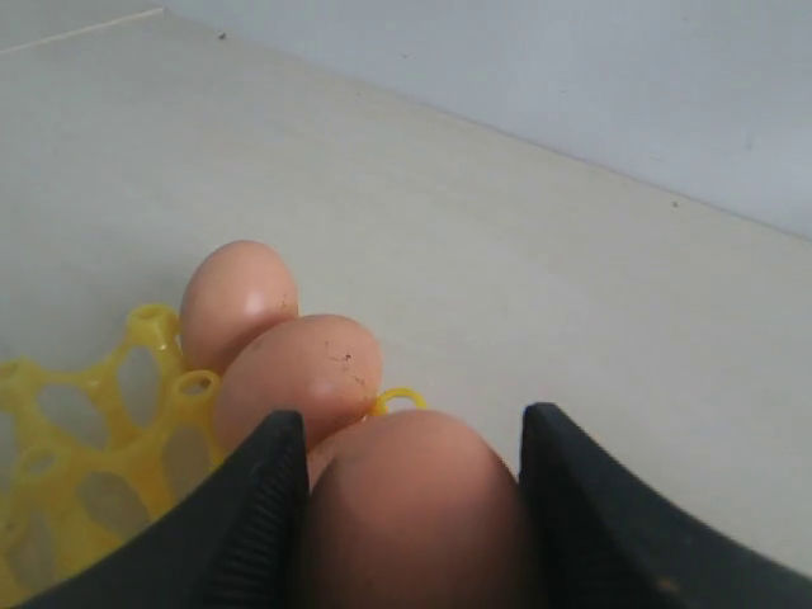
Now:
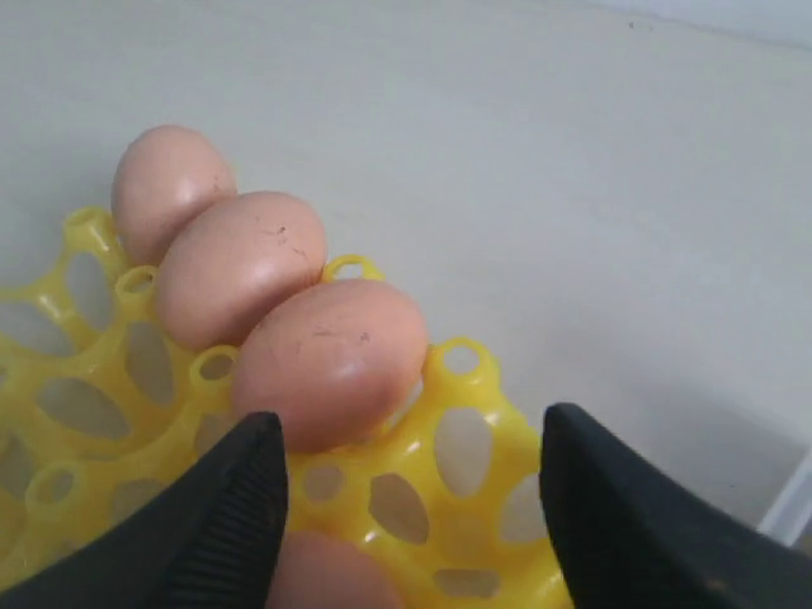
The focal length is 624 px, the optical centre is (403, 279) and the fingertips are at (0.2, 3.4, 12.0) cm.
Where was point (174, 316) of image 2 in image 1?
[230, 426]
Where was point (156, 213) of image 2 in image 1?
[224, 321]
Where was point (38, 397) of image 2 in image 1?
[75, 487]
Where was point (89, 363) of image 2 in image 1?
[127, 460]
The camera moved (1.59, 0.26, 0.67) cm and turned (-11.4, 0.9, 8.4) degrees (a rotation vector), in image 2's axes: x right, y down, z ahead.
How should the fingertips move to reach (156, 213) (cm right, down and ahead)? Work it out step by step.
Same point in image 1: (224, 321)
Lens distortion: small
Without the rotation = (224, 321) rotated by (11.4, -0.9, -8.4) degrees = (212, 223)
Shift in x = 212 − 156 = 56 px
Pixels from centre = 212 − 403 = -191 px
Depth = (focal length × move right − pixels from centre × move ahead) ÷ shift = (624 × 1.59 − (-191) × 0.67) ÷ 56 = (992.16 − (-127.97)) ÷ 56 = 1120.13 ÷ 56 = 20.0 cm
Right of the camera = (x − centre x) × depth ÷ focal length = (156 − 403) × 20.0 ÷ 624 = -7.9 cm
Down from the camera = (y − centre y) × depth ÷ focal length = (213 − 279) × 20.0 ÷ 624 = -2.1 cm
From the fingertips = (right, down, depth) − fingertips = (-7.9, -2.1, 20.0) − (0.2, 3.4, 12.0) = (-8.1, -5.5, 8.0) cm
Is that point where the fingertips would close? no
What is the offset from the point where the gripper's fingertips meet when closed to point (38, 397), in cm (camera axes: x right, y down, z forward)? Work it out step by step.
Same point in image 1: (75, 487)
Lens distortion: small
Without the rotation = (75, 487) rotated by (11.4, -0.9, -8.4) degrees = (103, 401)
Shift in x = 103 − 38 = 65 px
Pixels from centre = 103 − 403 = -300 px
Depth = (focal length × move right − pixels from centre × move ahead) ÷ shift = (624 × 1.59 − (-300) × 0.67) ÷ 65 = (992.16 − (-201)) ÷ 65 = 1193.16 ÷ 65 = 18.4 cm
Right of the camera = (x − centre x) × depth ÷ focal length = (38 − 403) × 18.4 ÷ 624 = -10.8 cm
Down from the camera = (y − centre y) × depth ÷ focal length = (397 − 279) × 18.4 ÷ 624 = 3.5 cm
From the fingertips = (right, down, depth) − fingertips = (-10.8, 3.5, 18.4) − (0.2, 3.4, 12.0) = (-11.0, 0.1, 6.4) cm
Is that point where the fingertips would close? no
